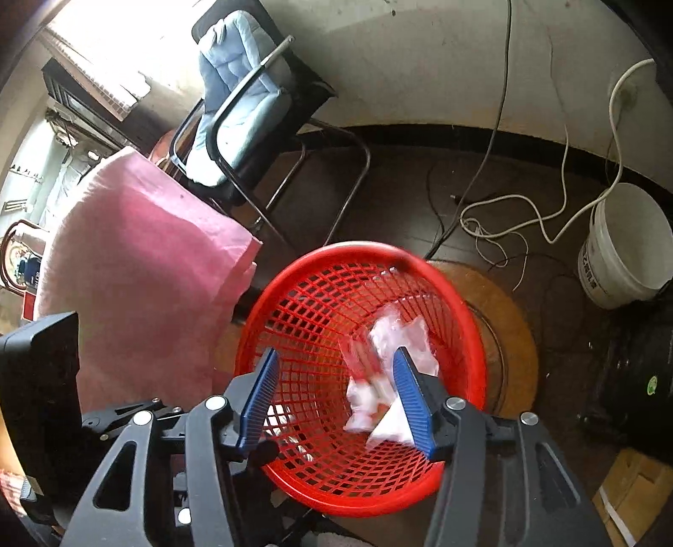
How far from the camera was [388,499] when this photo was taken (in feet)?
0.356

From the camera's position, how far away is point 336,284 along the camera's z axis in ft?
0.722

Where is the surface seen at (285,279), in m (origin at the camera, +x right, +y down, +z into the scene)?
(-0.042, 0.005, 0.212)

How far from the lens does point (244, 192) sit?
58.2 cm

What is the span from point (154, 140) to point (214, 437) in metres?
2.060

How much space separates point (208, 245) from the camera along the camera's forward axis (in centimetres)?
22.8

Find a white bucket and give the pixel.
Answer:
(624,249)

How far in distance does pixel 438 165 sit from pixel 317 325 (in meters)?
0.781

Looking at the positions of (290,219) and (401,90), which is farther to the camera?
(290,219)

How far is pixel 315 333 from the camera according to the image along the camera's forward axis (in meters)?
0.243

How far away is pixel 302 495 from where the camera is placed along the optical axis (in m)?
0.133

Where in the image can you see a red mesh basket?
[302, 291]

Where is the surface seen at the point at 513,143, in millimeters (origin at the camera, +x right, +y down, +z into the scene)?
(541, -410, 595)

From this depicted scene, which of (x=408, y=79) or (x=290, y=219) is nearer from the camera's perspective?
(x=408, y=79)

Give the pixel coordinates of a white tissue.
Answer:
(391,427)

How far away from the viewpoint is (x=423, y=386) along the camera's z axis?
8.6 cm

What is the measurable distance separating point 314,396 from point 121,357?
0.622 ft

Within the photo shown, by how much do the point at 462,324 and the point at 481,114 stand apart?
759mm

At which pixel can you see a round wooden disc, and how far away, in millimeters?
(505, 321), 245 millimeters

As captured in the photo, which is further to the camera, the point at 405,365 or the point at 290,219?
the point at 290,219

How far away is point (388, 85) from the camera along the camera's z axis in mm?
641

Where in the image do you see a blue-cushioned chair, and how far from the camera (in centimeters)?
[234, 100], 47.3 centimeters
